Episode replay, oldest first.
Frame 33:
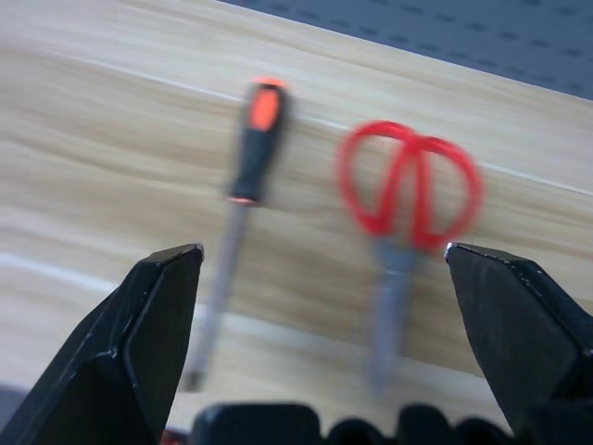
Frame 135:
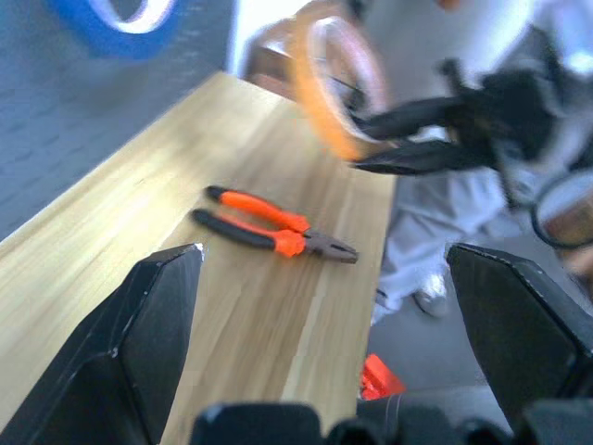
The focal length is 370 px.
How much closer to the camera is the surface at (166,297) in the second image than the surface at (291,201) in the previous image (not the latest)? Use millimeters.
134
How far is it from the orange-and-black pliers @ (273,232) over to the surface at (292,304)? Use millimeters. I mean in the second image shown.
66
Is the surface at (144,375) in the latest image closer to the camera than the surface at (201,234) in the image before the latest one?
Yep
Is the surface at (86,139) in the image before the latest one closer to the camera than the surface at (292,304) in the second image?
Yep
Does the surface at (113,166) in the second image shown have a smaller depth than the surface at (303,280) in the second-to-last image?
Nope
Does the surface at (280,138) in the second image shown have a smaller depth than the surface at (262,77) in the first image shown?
Nope
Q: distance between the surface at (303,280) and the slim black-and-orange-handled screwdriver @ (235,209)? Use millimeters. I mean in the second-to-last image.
55
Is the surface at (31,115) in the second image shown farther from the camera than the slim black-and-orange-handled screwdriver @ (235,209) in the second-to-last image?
Yep
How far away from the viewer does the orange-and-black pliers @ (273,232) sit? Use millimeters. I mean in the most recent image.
327
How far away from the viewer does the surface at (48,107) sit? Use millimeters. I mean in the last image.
283
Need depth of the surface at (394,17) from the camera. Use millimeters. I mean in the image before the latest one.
278
